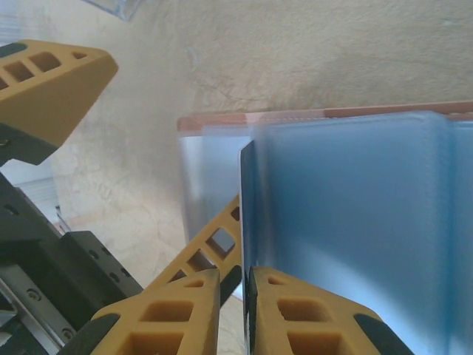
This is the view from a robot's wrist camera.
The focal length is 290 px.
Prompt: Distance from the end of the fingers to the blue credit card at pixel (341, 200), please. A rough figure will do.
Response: ~4 centimetres.

